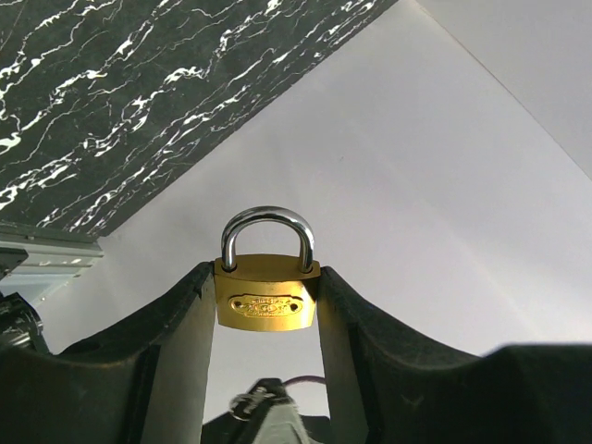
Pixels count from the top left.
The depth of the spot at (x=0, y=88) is 11.9in.
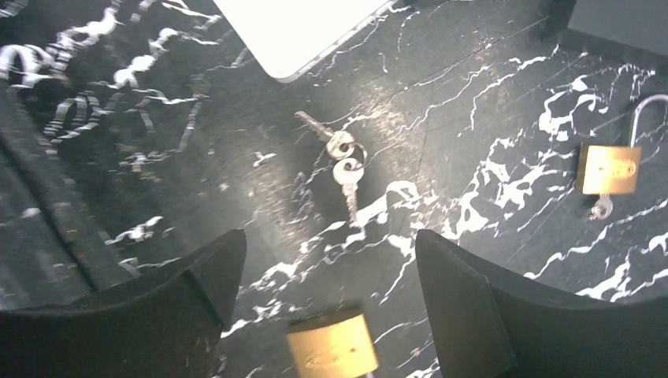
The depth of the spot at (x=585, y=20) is 7.6in.
